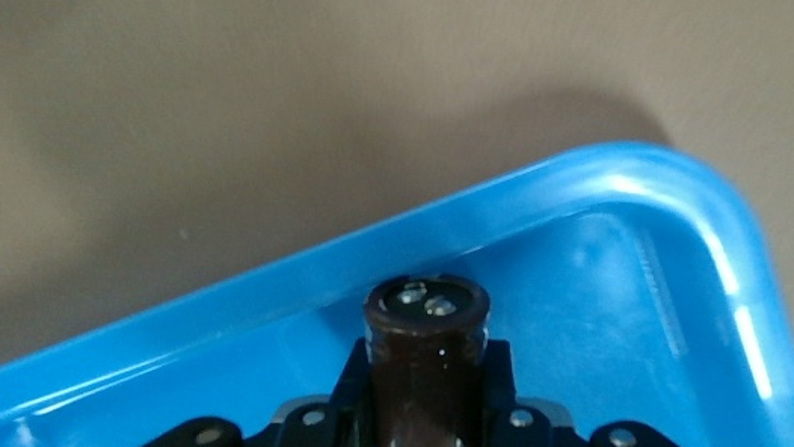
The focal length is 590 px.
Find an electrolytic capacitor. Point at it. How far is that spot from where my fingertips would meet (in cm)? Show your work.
Where the fingertips would meet: pixel (431, 393), depth ≈ 16.4 cm
Electrolytic capacitor: pixel (421, 391), depth ≈ 12.7 cm
Forward = object depth − fingertip depth = 12.7 − 16.4 = -3.7 cm
Right of the fingertips ≈ 0.0 cm
Down from the fingertips ≈ -1.4 cm
Total distance = √(forward² + right² + down²) = √((-3.7)² + 0.0² + (-1.4)²) = 4.0 cm
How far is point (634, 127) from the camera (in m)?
0.162
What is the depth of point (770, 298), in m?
0.144
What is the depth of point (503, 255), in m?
0.169
